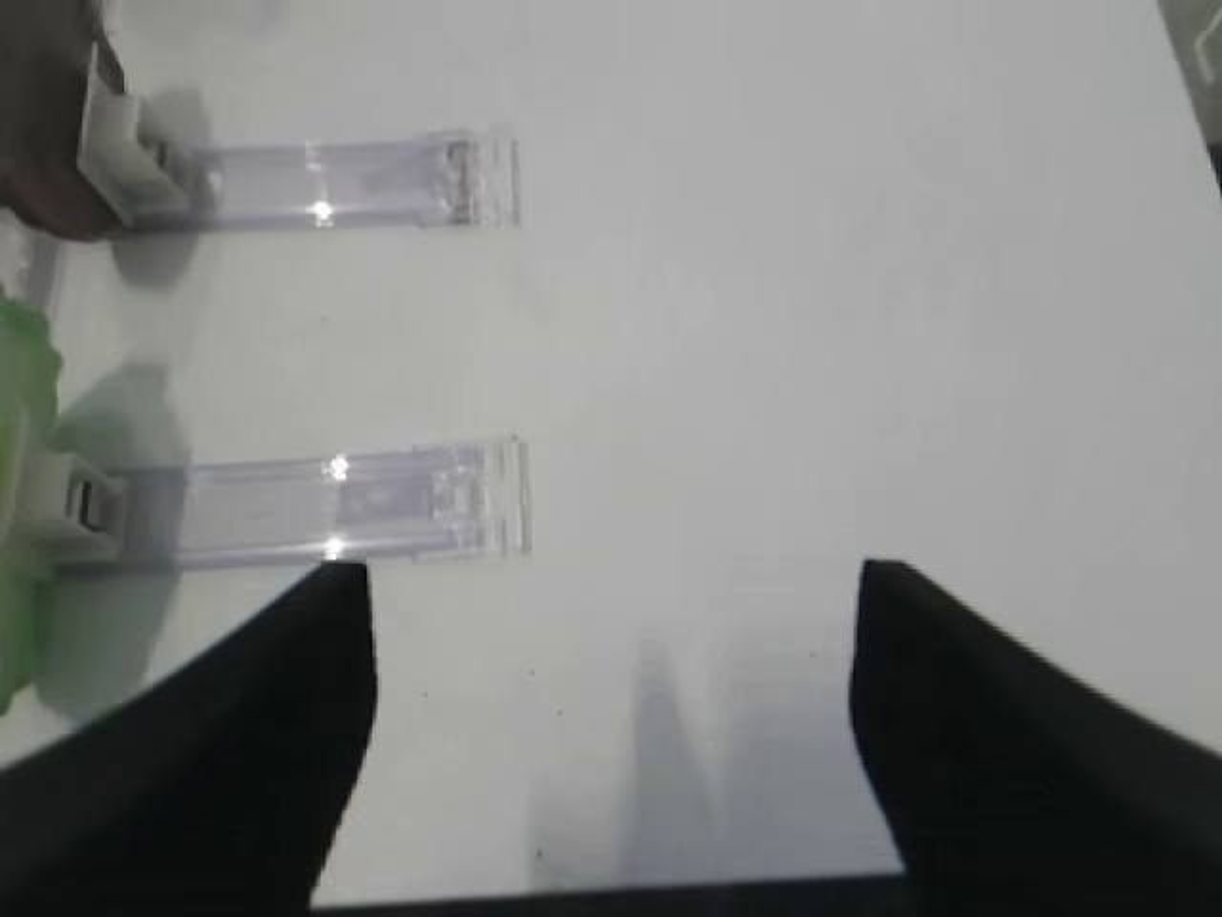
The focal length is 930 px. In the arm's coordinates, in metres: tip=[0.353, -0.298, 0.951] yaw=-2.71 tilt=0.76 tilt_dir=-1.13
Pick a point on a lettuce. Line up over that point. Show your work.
Lettuce: pixel (18, 392)
Spot straight below the gripper: (611, 726)
Error right in the image ~ -0.170 m
Error up in the image ~ 0.087 m
Image right, in the arm's axes = (cos(yaw), sin(yaw)) = (cos(-2.71), sin(-2.71)) = (-0.908, -0.418)
Image up, in the arm's axes = (-sin(yaw), cos(yaw)) = (0.418, -0.908)
Move = error right * image right + error up * image up = -0.170 * (-0.908, -0.418) + 0.087 * (0.418, -0.908) = (0.191, -0.008) m
New position = tip + move = (0.353, -0.298) + (0.191, -0.008) = (0.544, -0.306) m
Distance to move = sqrt(0.191**2 + (-0.008)**2) = 0.191 m
Already lined up (within 0.02 m)? 0.191 >= 0.02, so no
